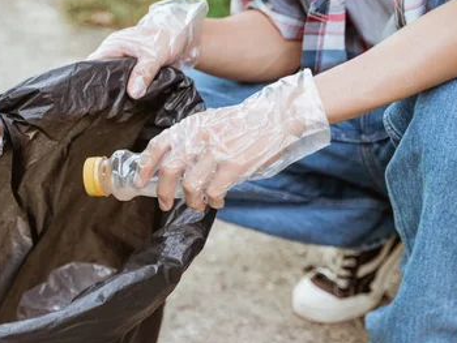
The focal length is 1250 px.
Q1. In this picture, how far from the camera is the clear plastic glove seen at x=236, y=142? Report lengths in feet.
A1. 4.8

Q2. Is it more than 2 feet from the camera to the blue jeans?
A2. yes

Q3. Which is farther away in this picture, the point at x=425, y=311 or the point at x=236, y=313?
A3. point at x=236, y=313

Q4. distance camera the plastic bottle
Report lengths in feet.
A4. 4.9

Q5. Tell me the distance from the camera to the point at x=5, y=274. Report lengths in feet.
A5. 5.5

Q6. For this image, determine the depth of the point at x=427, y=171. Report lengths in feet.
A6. 5.0

